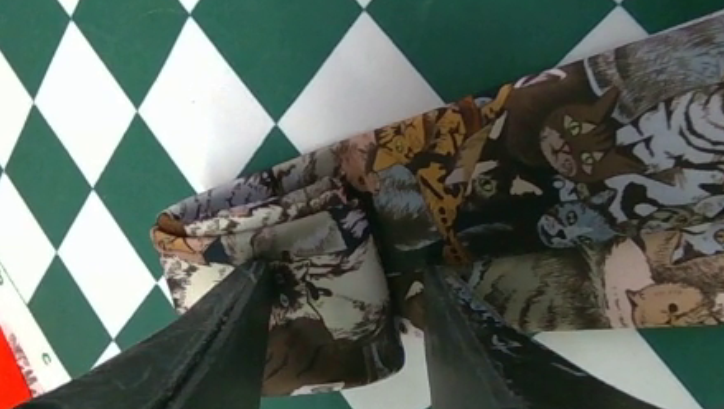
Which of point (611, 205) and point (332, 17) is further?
point (332, 17)

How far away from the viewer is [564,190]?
12.2 centimetres

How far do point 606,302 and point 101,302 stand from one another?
0.169m

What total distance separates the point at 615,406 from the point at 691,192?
0.048 m

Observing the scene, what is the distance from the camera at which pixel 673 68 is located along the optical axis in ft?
0.344

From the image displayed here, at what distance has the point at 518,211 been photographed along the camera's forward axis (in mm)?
129

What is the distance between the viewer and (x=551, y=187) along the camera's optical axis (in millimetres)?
123

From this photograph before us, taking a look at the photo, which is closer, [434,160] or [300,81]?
[434,160]

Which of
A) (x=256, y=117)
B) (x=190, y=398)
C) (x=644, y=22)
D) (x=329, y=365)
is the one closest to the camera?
(x=190, y=398)

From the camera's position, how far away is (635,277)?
123mm

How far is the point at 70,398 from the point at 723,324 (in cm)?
10.5

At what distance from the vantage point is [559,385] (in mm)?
83

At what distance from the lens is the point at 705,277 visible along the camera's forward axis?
0.382 ft

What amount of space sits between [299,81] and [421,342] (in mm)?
66

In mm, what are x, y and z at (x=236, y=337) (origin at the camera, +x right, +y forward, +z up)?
(-19, 105, -20)

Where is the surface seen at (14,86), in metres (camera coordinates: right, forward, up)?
(-0.116, 0.233, 0.039)

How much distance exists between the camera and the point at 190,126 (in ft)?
0.618

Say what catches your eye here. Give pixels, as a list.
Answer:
- cat-patterned brown tie (676, 167)
